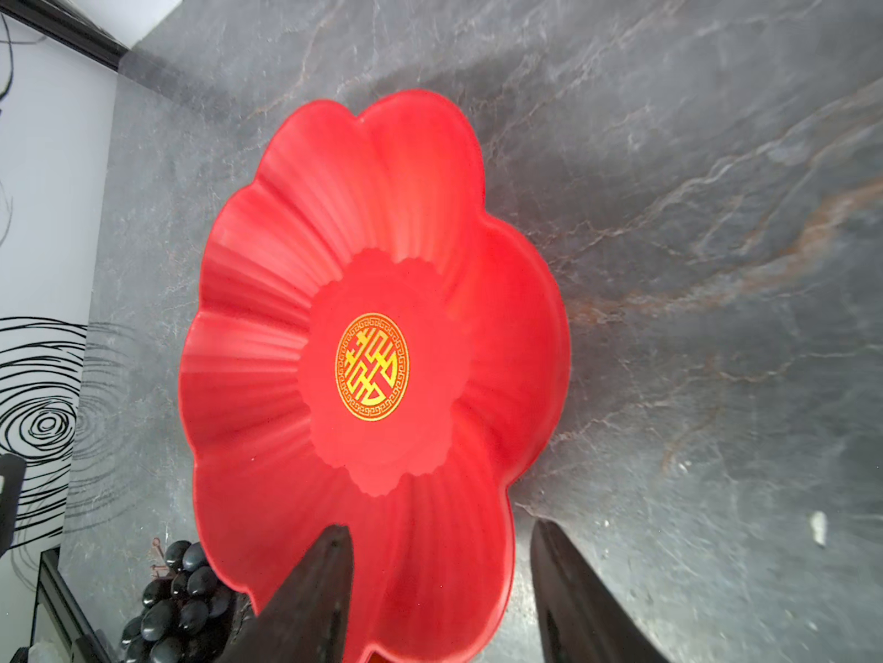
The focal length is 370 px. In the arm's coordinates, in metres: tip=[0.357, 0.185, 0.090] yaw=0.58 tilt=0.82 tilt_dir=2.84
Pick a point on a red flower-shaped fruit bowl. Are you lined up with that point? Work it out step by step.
Red flower-shaped fruit bowl: pixel (375, 371)
Spot straight below the gripper: (495, 503)
Gap right in the image ≈ -0.097 m
Gap up in the image ≈ 0.043 m
Image right, in the arm's axes = (cos(yaw), sin(yaw)) = (cos(0.58), sin(0.58)) = (0.836, 0.548)
Image up, in the arm's axes = (-sin(yaw), cos(yaw)) = (-0.548, 0.836)
Move = gap right × image right + gap up × image up = -0.097 × (0.836, 0.548) + 0.043 × (-0.548, 0.836) = (-0.105, -0.017) m
Goal = tip + move = (0.357, 0.185) + (-0.105, -0.017) = (0.252, 0.168) m
Length of the move = √((-0.105)² + (-0.017)²) = 0.106 m
Lined up (within 0.02 m)? 0.106 ≥ 0.02, so no
